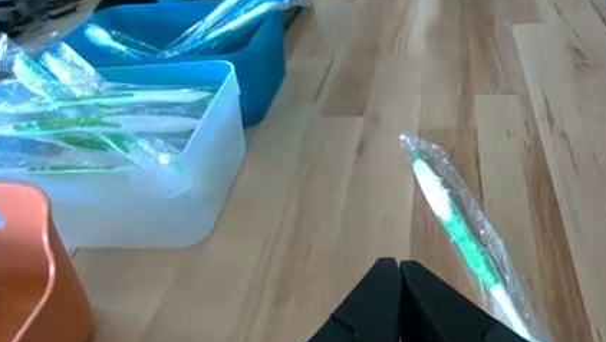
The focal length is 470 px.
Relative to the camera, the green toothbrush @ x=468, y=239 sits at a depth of 10.0 in.
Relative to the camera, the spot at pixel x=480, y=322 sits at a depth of 2.7 in.
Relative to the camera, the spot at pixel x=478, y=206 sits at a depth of 11.2 in.
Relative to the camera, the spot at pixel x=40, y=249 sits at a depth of 10.2 in.
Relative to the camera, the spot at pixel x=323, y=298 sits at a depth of 9.8 in.
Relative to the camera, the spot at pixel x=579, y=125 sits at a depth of 13.0 in.
